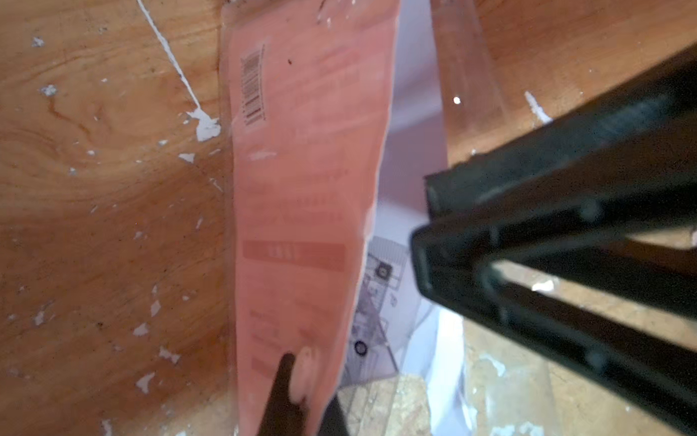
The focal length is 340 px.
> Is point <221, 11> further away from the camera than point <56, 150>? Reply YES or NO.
YES
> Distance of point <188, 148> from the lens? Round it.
around 13 cm
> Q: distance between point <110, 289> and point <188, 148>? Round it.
around 6 cm
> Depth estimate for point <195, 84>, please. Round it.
around 13 cm
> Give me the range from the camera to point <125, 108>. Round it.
around 12 cm
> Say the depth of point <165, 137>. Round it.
around 12 cm
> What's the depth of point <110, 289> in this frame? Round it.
around 11 cm
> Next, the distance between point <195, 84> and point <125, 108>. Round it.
around 3 cm
